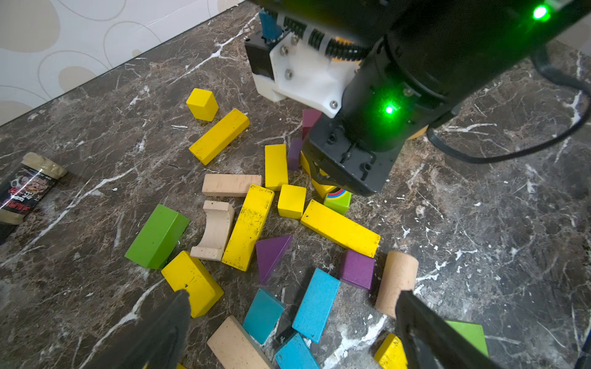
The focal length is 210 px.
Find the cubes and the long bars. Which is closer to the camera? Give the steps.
Cubes: pixel (202, 103), depth ≈ 30.0 cm
Long bars: pixel (340, 228), depth ≈ 24.3 cm
Depths: 24.3 < 30.0
Closer: long bars
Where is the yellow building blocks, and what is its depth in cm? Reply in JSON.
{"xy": [248, 228], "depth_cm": 23.8}
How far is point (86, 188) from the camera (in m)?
0.283
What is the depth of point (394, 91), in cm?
11.0
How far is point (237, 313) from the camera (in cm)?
22.3
